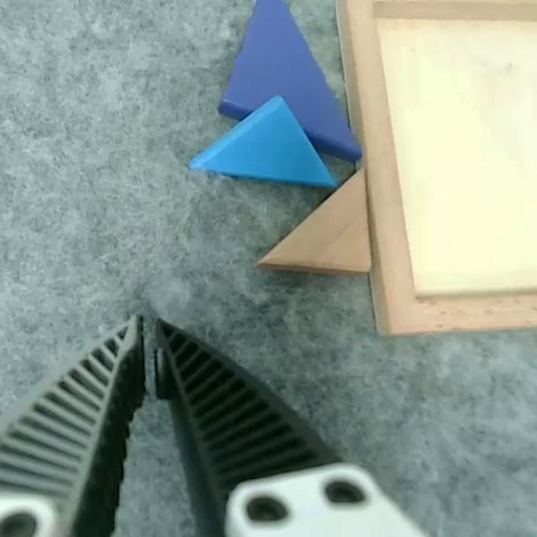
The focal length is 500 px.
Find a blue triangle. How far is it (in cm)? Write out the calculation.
Location: (267, 145)
Endpoints: (262, 178), (272, 99)
Apparent span = sqrt((272 - 262)^2 + (178 - 99)^2) = 80 px
True span: about 2.3 cm
Depth = focal length * true span / apparent span = 500 * 2.3 / 80 = 14.4 cm
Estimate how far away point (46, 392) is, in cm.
10.1
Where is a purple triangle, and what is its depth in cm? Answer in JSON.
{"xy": [284, 68], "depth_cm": 16.3}
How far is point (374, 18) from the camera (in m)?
0.169
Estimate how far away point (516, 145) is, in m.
0.165
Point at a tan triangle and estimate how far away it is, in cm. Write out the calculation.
Location: (329, 235)
Endpoints: (310, 215), (362, 272)
Apparent span = sqrt((362 - 310)^2 + (272 - 215)^2) = 77 px
True span: about 2.3 cm
Depth = focal length * true span / apparent span = 500 * 2.3 / 77 = 14.9 cm
